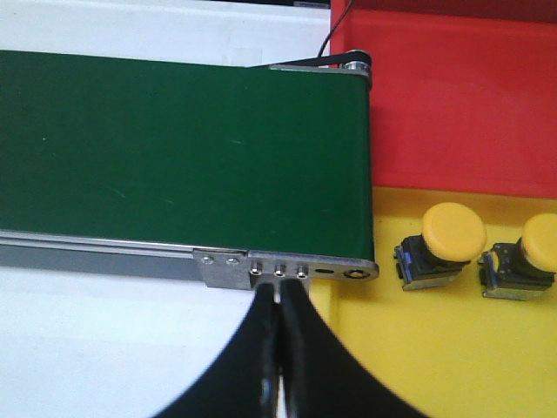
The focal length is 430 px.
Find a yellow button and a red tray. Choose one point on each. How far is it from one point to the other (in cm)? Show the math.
Yellow button: at (453, 231), depth: about 25.9 cm
Red tray: at (465, 91), depth: about 41.2 cm
Offset across the image: about 14.3 cm
Depth offset = 41.2 - 25.9 = 15.3 cm
Straight-line distance = sqrt(offset across the image^2 + depth offset^2) = sqrt(14.3^2 + 15.3^2) = 20.9 cm
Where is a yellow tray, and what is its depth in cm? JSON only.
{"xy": [461, 353], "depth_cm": 29.7}
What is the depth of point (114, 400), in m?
0.282
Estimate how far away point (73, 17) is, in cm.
46.1
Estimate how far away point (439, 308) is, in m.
0.313
